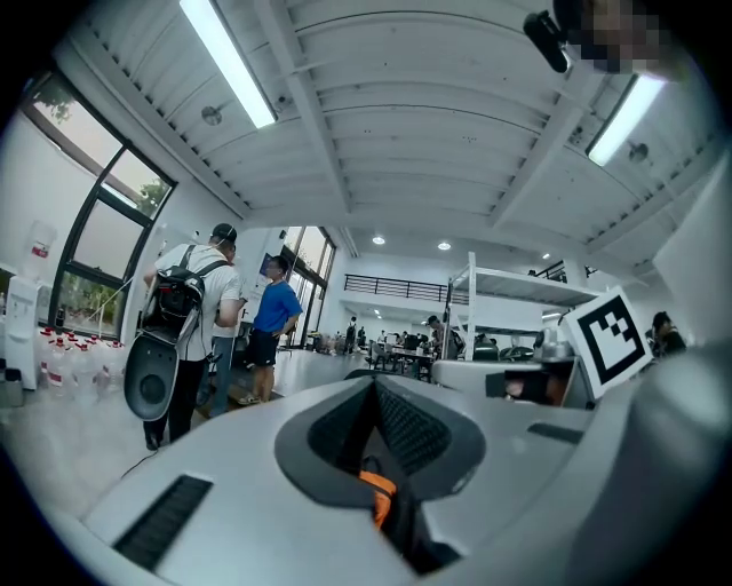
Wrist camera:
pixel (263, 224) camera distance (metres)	2.7
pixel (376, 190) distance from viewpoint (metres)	2.1
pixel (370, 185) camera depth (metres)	2.0
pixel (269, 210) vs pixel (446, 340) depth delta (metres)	0.8
